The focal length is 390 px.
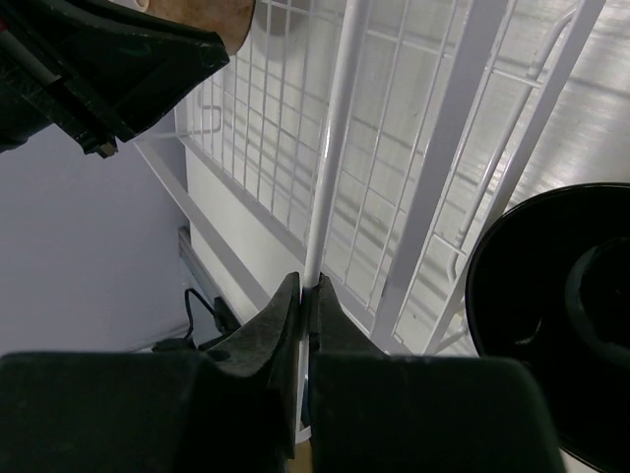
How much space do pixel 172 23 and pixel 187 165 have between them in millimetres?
446

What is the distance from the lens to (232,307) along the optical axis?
2.140ft

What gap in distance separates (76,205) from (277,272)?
1.343 ft

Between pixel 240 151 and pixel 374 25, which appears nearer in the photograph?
pixel 374 25

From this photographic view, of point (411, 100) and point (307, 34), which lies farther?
point (307, 34)

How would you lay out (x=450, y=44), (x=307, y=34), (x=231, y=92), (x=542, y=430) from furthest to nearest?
1. (x=231, y=92)
2. (x=307, y=34)
3. (x=450, y=44)
4. (x=542, y=430)

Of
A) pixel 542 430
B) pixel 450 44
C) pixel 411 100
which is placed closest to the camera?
pixel 542 430

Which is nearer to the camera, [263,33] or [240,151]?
[263,33]

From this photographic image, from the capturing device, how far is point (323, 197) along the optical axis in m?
0.10

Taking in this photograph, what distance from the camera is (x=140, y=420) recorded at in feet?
0.10

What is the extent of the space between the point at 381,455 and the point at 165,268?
873 mm

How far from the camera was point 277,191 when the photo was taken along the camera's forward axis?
42.7cm

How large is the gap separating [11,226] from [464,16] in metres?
0.70

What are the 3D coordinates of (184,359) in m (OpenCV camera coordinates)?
(-0.012, 0.011, 0.034)

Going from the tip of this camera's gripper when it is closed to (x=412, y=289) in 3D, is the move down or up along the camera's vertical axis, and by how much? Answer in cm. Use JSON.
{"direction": "down", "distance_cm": 2.3}

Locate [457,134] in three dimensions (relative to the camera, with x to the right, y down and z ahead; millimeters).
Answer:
(39, -29, 112)

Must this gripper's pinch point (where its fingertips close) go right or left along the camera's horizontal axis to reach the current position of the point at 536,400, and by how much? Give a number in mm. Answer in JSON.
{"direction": "right", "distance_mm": 23}

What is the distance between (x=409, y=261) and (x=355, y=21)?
0.09m

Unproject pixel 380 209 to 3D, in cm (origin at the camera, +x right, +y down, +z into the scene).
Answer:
(4.4, -1.9, 29.9)

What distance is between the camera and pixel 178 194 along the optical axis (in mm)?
367

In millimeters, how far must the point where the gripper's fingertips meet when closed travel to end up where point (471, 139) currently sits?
138

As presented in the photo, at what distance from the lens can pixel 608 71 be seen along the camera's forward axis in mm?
162

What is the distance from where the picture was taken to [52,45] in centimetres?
19.0

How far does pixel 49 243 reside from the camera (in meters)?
0.66

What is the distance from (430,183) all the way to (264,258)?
15.64 inches

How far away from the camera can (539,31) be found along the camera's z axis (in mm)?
180

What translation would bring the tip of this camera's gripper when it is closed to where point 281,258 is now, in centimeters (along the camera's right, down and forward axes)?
(-4.4, 1.0, 31.0)
